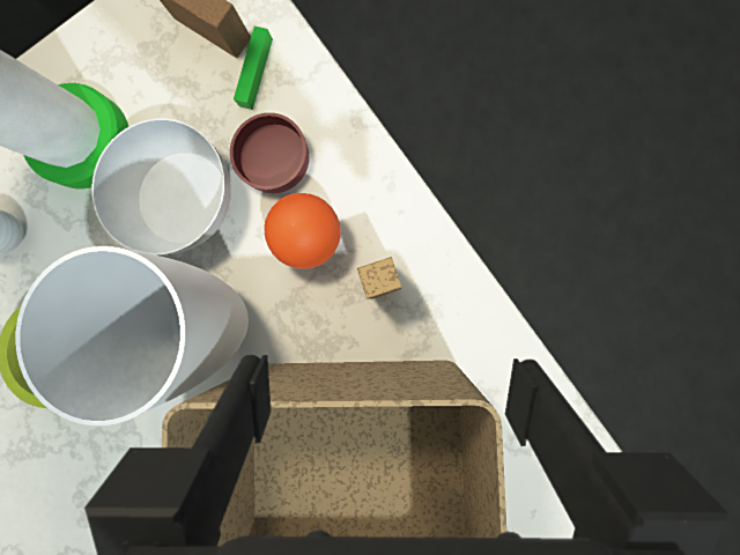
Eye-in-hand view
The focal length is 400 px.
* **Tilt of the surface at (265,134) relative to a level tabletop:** 0°
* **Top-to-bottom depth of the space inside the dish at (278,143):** 0.015 m
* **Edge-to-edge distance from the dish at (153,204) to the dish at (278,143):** 0.005 m
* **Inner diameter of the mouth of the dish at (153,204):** 0.106 m
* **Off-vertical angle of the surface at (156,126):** 9°
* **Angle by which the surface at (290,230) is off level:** 9°
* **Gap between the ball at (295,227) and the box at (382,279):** 0.026 m
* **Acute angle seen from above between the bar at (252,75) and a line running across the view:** 75°
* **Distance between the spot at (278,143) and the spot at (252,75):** 0.060 m
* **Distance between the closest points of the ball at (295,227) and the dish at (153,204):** 0.035 m
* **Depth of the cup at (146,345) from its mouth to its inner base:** 0.125 m
